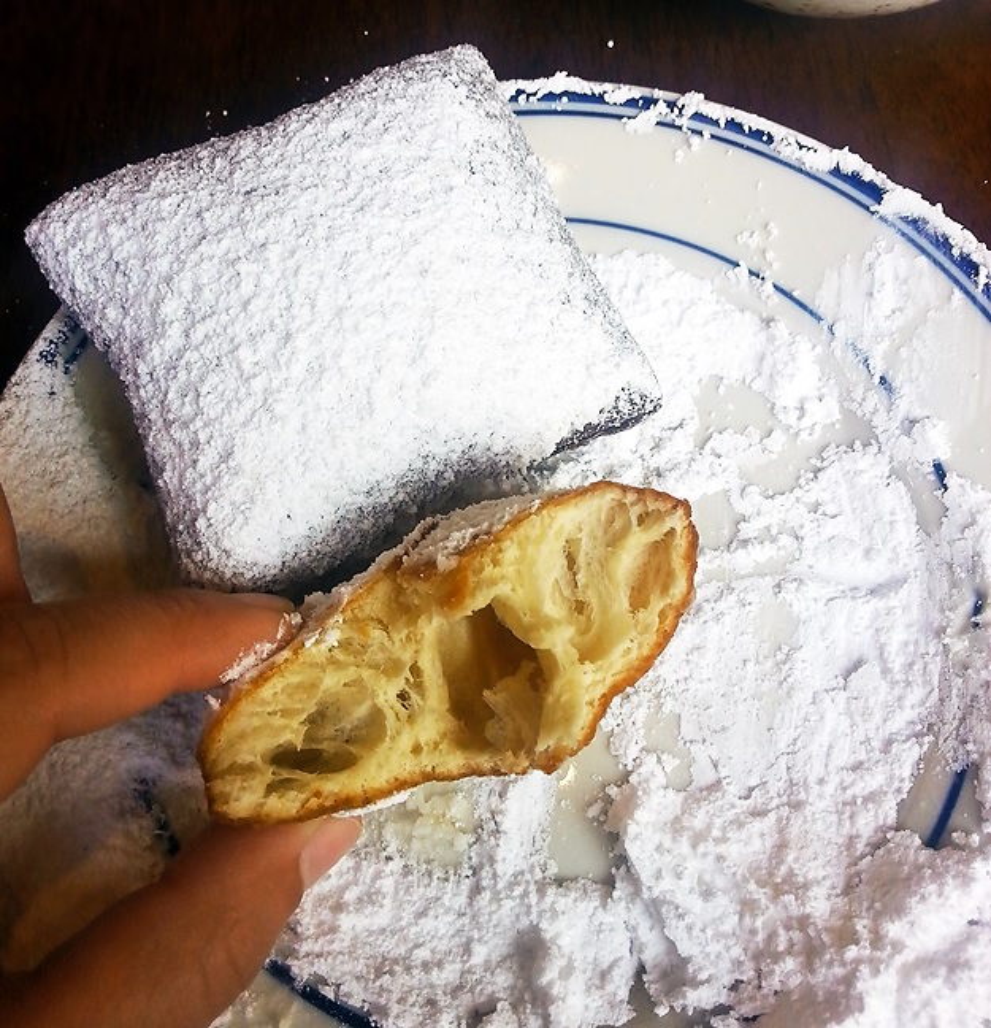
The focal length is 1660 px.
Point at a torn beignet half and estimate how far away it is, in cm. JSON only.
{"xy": [457, 654], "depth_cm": 23.2}
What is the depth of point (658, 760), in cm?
26.6
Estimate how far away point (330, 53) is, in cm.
30.9
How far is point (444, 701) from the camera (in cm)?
22.9
